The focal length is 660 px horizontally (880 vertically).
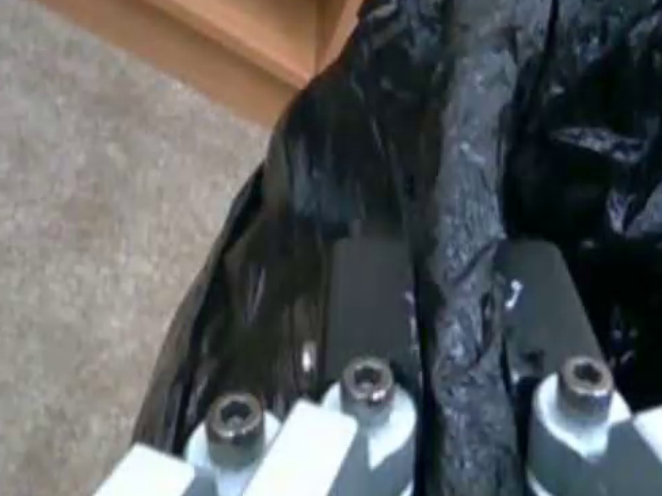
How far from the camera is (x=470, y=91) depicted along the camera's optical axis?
4.33 inches

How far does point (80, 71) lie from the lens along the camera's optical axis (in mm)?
617

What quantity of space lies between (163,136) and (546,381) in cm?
57.9

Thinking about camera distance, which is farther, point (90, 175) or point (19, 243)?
point (90, 175)

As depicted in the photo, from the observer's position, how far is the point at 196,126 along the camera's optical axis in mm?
652

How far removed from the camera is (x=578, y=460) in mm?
71

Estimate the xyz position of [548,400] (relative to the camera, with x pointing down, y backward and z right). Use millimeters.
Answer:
(13, -76, 26)

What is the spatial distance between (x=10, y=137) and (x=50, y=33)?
125mm

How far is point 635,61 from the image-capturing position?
168 millimetres

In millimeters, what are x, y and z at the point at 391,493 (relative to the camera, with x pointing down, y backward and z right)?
(22, -78, 7)

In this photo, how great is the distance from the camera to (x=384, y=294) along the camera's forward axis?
0.09 meters

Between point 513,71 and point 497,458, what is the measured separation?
59 millimetres

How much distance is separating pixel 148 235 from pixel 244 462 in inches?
19.14

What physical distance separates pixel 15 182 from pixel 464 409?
50.1cm

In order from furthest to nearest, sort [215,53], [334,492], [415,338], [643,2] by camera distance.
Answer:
1. [215,53]
2. [643,2]
3. [415,338]
4. [334,492]

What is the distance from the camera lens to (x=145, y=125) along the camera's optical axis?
0.62 meters

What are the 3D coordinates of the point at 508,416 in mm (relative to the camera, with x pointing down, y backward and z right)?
(16, -82, 22)

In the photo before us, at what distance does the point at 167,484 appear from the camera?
0.07 m

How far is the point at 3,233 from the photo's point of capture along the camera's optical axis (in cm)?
48.3

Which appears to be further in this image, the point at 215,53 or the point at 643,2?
the point at 215,53

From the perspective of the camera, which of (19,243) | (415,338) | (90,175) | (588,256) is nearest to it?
(415,338)

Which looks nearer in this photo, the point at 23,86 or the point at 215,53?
the point at 23,86

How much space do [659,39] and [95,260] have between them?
1.418 ft
